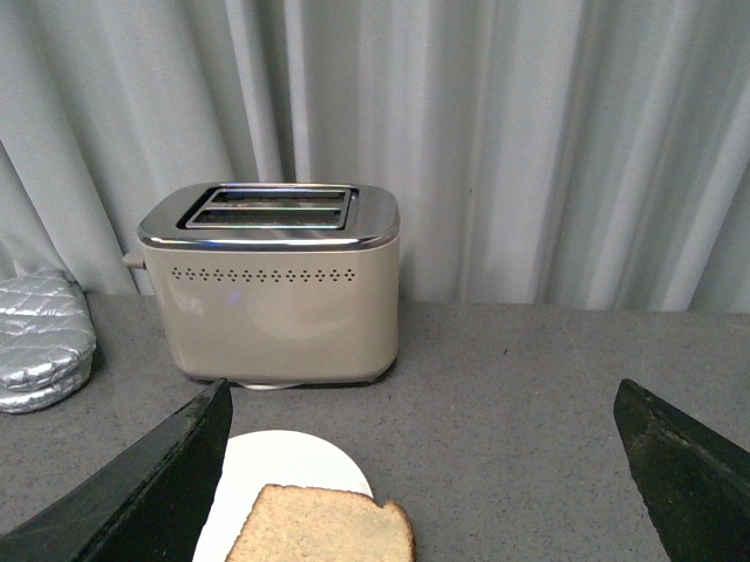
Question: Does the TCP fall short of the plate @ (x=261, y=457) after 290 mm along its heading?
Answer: Nope.

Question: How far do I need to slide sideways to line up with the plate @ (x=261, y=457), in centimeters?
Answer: Roughly 11.3 cm to the left.

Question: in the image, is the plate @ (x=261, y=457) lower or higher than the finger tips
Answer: In the image, the plate @ (x=261, y=457) appears lower than the finger tips.

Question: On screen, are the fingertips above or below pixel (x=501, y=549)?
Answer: In the image, the fingertips are above pixel (x=501, y=549).

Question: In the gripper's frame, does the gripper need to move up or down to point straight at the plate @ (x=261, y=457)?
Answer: Shift down.

